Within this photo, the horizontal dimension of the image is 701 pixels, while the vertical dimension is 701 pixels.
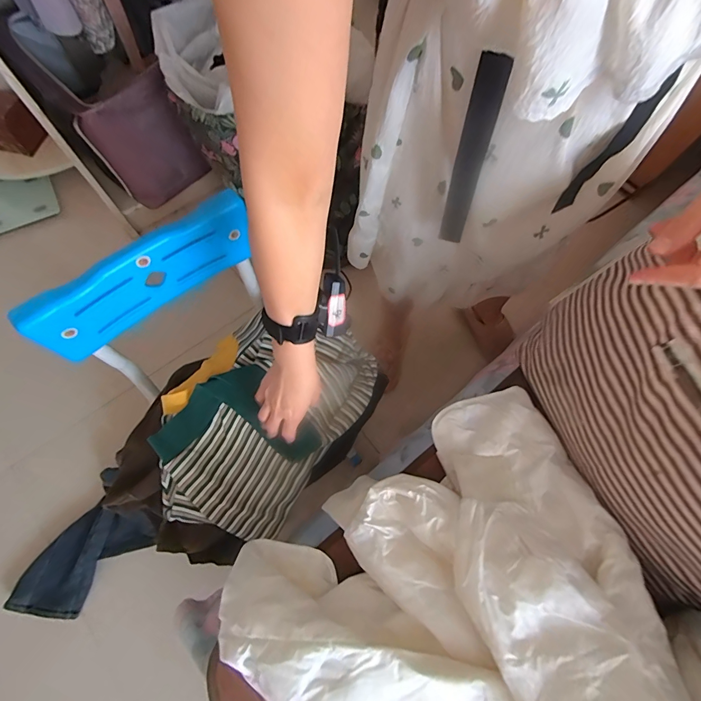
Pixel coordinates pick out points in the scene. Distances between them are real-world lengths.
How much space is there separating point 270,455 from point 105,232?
1.299m

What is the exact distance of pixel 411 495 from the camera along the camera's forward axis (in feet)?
1.551

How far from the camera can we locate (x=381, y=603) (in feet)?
1.510

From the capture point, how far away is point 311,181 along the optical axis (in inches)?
10.81

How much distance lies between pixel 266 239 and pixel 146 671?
45.41 inches

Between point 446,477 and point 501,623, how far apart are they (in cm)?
18.4

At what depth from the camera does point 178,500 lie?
57.1 cm

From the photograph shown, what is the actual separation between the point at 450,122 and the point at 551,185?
0.151m

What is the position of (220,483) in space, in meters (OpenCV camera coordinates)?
(-0.204, 0.209, 0.580)

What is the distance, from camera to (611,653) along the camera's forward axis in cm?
37.5

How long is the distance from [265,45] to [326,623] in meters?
0.477

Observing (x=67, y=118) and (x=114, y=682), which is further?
(x=67, y=118)

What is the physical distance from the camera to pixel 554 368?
20.77 inches

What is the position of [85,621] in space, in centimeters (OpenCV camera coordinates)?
(-65.8, 67.2, 91.7)

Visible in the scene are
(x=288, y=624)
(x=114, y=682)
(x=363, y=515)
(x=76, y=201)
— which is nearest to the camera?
(x=288, y=624)

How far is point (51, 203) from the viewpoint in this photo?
1280mm

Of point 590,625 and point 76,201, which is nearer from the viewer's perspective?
point 590,625

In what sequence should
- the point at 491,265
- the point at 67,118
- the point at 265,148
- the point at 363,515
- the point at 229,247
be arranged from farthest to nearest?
1. the point at 67,118
2. the point at 491,265
3. the point at 229,247
4. the point at 363,515
5. the point at 265,148

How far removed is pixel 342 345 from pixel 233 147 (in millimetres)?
455

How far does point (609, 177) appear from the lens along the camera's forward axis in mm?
484

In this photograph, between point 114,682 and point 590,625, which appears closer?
point 590,625

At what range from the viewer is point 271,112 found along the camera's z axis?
0.222 meters

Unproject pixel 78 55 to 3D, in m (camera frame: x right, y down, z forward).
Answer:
(-0.853, -0.926, 1.159)
